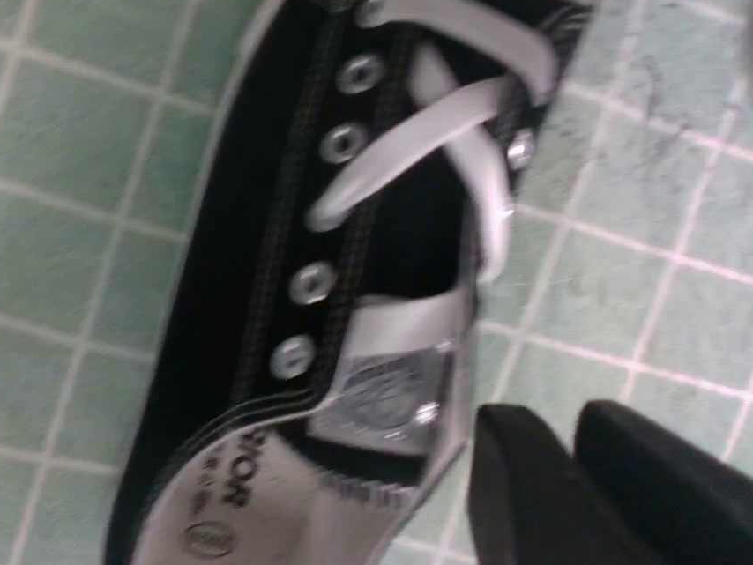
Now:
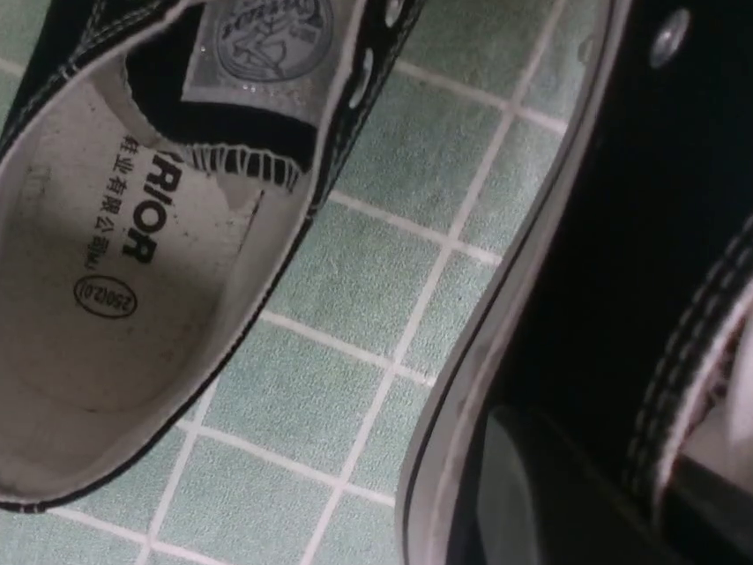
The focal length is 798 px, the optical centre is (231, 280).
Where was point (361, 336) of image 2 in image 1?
[411, 533]
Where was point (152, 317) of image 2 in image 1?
[251, 550]
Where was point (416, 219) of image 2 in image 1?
hidden
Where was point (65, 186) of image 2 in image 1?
hidden
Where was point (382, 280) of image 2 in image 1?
hidden
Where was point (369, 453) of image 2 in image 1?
out of view
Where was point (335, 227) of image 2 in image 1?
hidden
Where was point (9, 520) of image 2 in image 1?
out of view
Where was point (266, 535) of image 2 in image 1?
out of view
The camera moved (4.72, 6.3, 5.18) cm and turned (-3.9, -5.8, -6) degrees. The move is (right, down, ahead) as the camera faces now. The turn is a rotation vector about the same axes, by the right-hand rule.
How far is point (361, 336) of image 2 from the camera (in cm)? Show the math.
Match in image 1: (411, 533)
Lens distortion: small
Corrected for the turn = (411, 533) rotated by (3.9, 5.8, 6) degrees = (468, 502)
Disparity in y = 502 − 336 = 166 px
Pixels from centre = 502 − 280 = 222 px
Depth = (focal length × move down − pixels from centre × move ahead) ÷ disparity = (798 × 6.3 − 222 × 5.18) ÷ 166 = (5027.4 − 1149.96) ÷ 166 = 3877.44 ÷ 166 = 23.4 cm
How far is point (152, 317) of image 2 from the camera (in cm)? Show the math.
Match in image 1: (251, 550)
Lens distortion: small
Corrected for the turn = (251, 550) rotated by (3.9, 5.8, 6) degrees = (306, 497)
Disparity in y = 497 − 317 = 180 px
Pixels from centre = 497 − 280 = 217 px
Depth = (focal length × move down − pixels from centre × move ahead) ÷ disparity = (798 × 6.3 − 217 × 5.18) ÷ 180 = (5027.4 − 1124.06) ÷ 180 = 3903.34 ÷ 180 = 21.7 cm
